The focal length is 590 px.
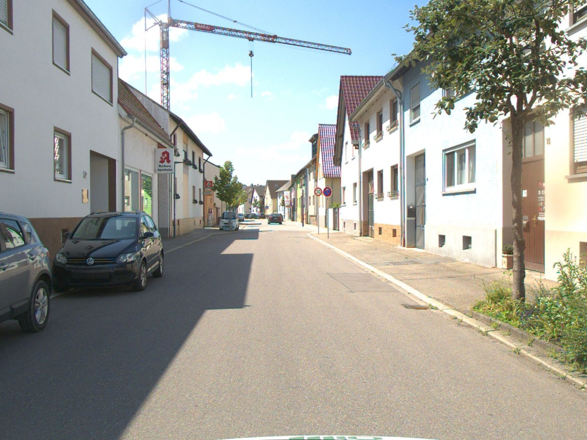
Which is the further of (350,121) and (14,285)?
(350,121)

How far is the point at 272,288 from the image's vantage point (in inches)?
480

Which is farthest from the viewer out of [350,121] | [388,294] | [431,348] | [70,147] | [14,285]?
[350,121]

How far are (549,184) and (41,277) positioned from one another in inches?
399

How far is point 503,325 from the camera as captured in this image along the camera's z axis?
7786 mm

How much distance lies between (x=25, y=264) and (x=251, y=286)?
561cm

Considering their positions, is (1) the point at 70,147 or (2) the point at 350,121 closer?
(1) the point at 70,147

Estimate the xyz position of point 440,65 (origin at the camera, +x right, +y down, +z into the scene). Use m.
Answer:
(1.99, -1.99, 7.96)

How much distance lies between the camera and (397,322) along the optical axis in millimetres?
8475

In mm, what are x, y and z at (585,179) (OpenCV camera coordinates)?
(5430, -721, 10924)

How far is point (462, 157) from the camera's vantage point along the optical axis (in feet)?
60.4

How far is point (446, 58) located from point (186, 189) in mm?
37316

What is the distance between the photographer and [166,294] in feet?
37.8

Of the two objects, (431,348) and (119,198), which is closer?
(431,348)

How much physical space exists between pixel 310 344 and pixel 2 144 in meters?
9.67

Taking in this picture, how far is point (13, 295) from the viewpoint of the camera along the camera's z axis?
7089 millimetres

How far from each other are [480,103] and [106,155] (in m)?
15.6

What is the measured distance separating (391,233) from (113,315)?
19148 millimetres

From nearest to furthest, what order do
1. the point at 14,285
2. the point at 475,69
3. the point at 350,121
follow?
1. the point at 14,285
2. the point at 475,69
3. the point at 350,121

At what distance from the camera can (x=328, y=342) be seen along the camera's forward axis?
7.07 meters

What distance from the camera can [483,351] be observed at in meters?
6.67

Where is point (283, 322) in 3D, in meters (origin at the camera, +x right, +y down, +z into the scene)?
(-0.15, 1.38, 8.35)

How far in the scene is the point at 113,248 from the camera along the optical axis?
11636 millimetres
